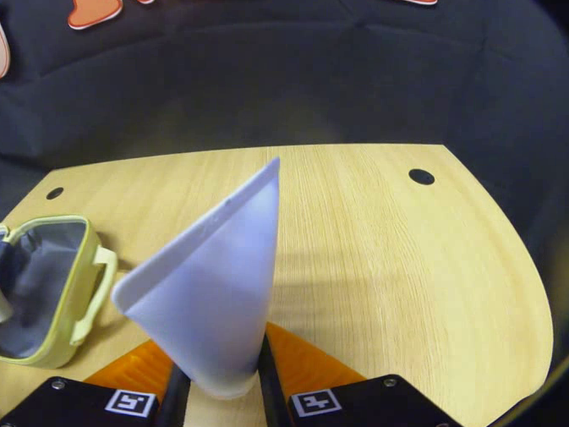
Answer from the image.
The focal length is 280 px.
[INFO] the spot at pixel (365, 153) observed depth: 0.549 metres
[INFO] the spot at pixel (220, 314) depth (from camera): 0.081 metres
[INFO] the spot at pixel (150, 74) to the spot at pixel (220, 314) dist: 0.497 metres
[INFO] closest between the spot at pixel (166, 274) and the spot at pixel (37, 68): The spot at pixel (166, 274)
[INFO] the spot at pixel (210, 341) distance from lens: 0.082 metres
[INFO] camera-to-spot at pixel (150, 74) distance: 0.388 metres
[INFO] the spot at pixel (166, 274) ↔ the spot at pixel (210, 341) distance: 0.039 metres
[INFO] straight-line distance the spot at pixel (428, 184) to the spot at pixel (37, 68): 0.829 metres
